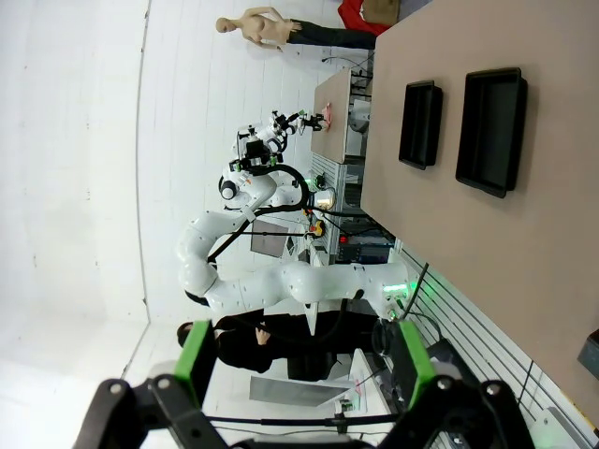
Next: depth of the point at 338,43 minus depth of the point at 366,405.
(1) 0.83 m
(2) 6.76 m
(3) 1.67 m
(4) 3.36 m
Answer: 3
For this image, is the camera closer to the point at 124,326 or not, when compared with the point at 535,123?
(1) No
(2) Yes
Answer: 1
Camera-to-point at 43,317 range?
(1) 5.03 m
(2) 2.84 m
Answer: 2
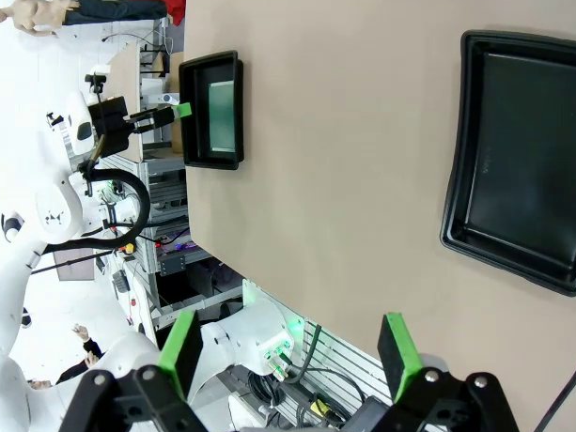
Next: depth of the point at 256,336 minus depth of the point at 199,89.
(1) 0.24 m
(2) 0.07 m
(3) 0.10 m
(4) 0.16 m
Answer: 4
For this image, is the camera closer to the point at 39,43 or not, when compared with the point at 341,323?
(1) No
(2) Yes
Answer: 1
Camera-to-point at 33,107 range?
(1) 7.66 m
(2) 2.16 m
(3) 14.41 m
(4) 4.07 m
Answer: 2
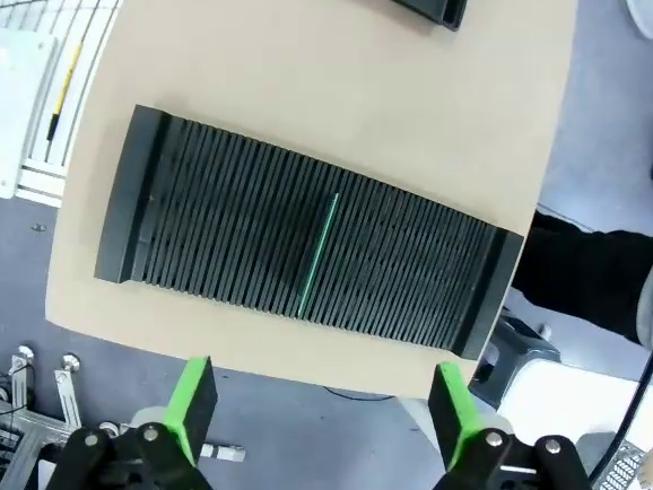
Next: depth of the point at 514,409 minus depth of the point at 202,16.
(1) 0.40 m
(2) 0.25 m
(3) 0.63 m
Answer: 2
For this image, is the camera closer to the point at 614,7 or not, when compared with the point at 539,55?
(1) No
(2) Yes
Answer: 1
Camera-to-point at 325,119 range?
(1) 0.44 m
(2) 0.80 m
Answer: 1
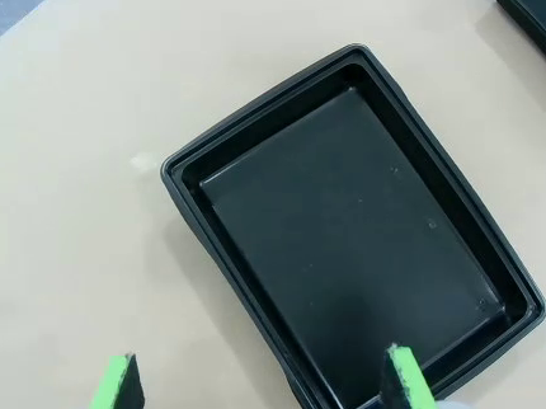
Next: depth of the point at 88,108 minus depth of the point at 283,363.
(1) 0.12 m
(2) 0.19 m
(3) 0.08 m
Answer: 3
For this image, is the camera closer to the point at 511,286 or not, when compared with the point at 65,255?
(1) No
(2) Yes
Answer: 2
Camera-to-point at 208,150 range?
(1) 0.25 m
(2) 0.49 m
Answer: 1
